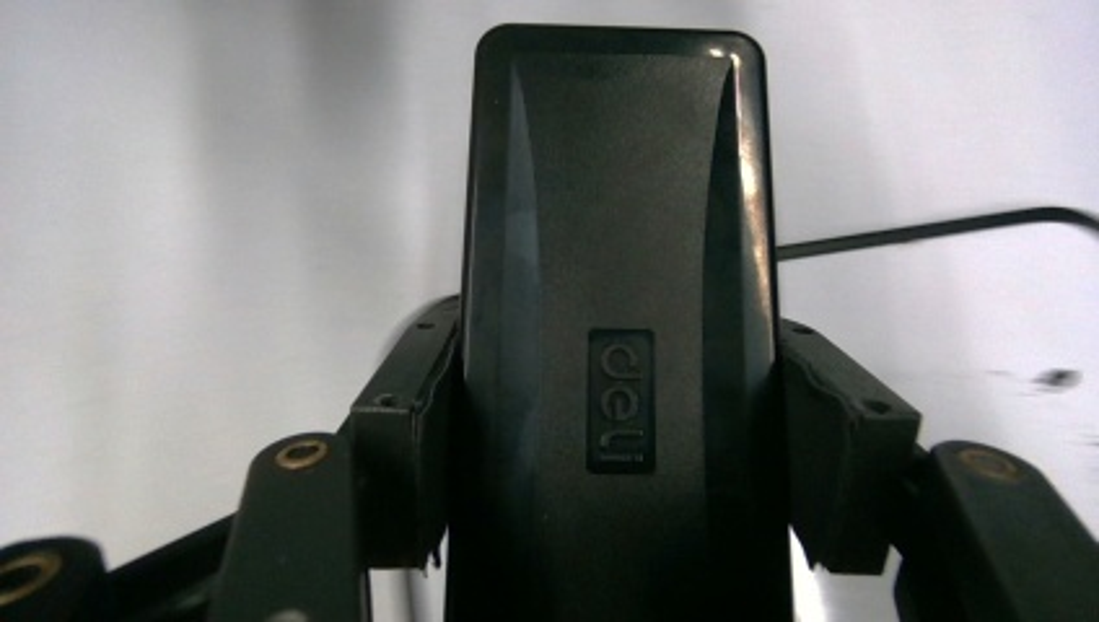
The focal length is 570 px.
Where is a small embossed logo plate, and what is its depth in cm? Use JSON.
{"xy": [620, 348], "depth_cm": 7.7}
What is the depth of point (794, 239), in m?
0.124
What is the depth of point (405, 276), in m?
0.119
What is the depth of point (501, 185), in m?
0.081
